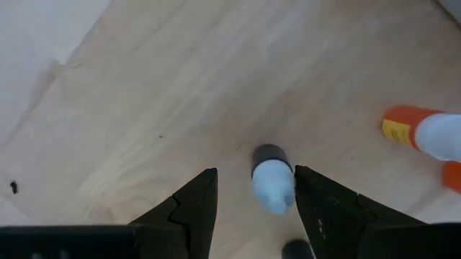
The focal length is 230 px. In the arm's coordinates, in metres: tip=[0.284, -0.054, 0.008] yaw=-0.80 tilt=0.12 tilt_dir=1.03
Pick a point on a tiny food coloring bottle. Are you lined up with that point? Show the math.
Tiny food coloring bottle: at (272, 179)
Spot straight below the gripper: (254, 172)
Offset right in the picture ≈ 0.006 m
Offset up in the picture ≈ 0.006 m, after correcting for the viewing angle (in raw pixels, the point is below the landing spot)
Picture right, in the arm's axes = (cos(yaw), sin(yaw)) = (cos(-0.80), sin(-0.80)) = (0.697, -0.717)
Picture up, in the arm's axes = (-sin(yaw), cos(yaw)) = (0.717, 0.697)
Move = offset right · picture right + offset up · picture up = 0.006 · (0.697, -0.717) + 0.006 · (0.717, 0.697) = (0.008, 0.000) m
Target = tip + move = (0.284, -0.054) + (0.008, 0.000) = (0.292, -0.054) m
Distance to move = √(0.008² + 0.000²) = 0.008 m
Lined up (within 0.02 m)? 0.008 < 0.02, so yes
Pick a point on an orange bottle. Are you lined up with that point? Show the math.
Orange bottle: at (422, 133)
Spot straight below the gripper: (254, 172)
Offset right in the picture ≈ 0.064 m
Offset up in the picture ≈ 0.023 m
Picture right, in the arm's axes = (cos(yaw), sin(yaw)) = (cos(-0.80), sin(-0.80)) = (0.697, -0.717)
Picture up, in the arm's axes = (-sin(yaw), cos(yaw)) = (0.717, 0.697)
Move = offset right · picture right + offset up · picture up = 0.064 · (0.697, -0.717) + 0.023 · (0.717, 0.697) = (0.061, -0.030) m
Target = tip + move = (0.284, -0.054) + (0.061, -0.030) = (0.345, -0.084) m
Distance to move = √(0.061² + (-0.030)²) = 0.068 m
Lined up (within 0.02 m)? 0.068 ≥ 0.02, so no
